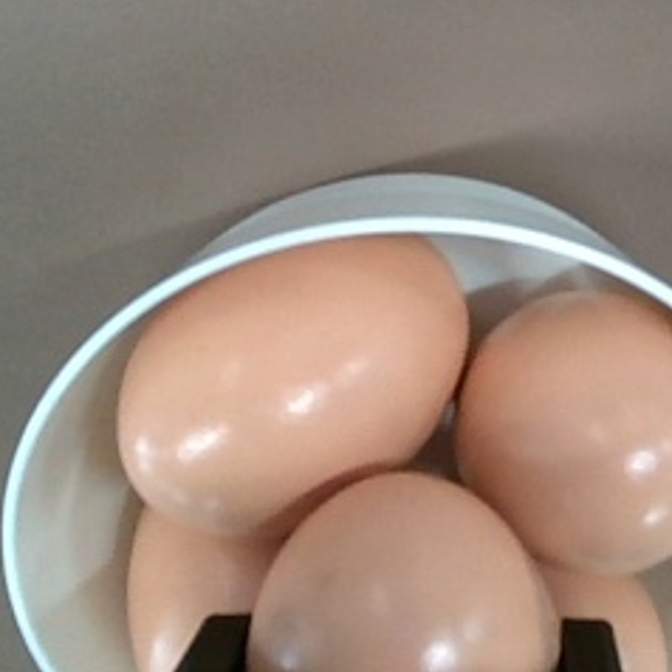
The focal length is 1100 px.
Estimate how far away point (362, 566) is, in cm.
14.1
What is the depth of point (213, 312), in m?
0.15
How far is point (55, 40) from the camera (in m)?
0.17
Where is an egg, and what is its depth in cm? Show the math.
Position in the image: (297, 374)
Opposite edges: (124, 472), (458, 287)
Size in pixels = sqrt((458 - 124)**2 + (472 - 287)**2) = 382 px
Physical size ~ 5.5 cm
Distance from the camera = focal length * physical size / size in pixels = 1100 * 5.5 / 382 = 15.8 cm
